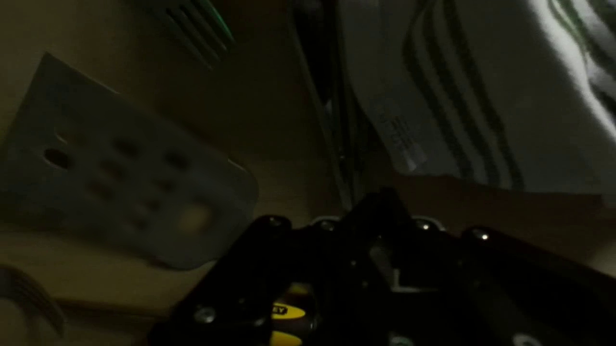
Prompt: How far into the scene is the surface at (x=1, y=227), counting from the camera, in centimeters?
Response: 23.4 cm or so.

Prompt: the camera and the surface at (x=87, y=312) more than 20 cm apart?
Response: Yes

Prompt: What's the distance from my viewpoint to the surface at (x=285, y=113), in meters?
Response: Looks like 0.195 m.

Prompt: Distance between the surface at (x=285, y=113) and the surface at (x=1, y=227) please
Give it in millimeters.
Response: Looks like 206 mm.

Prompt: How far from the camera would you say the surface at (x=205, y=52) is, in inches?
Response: Approximately 7.2 in.

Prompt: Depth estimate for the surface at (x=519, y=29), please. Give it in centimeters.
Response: It's 12.6 cm away.

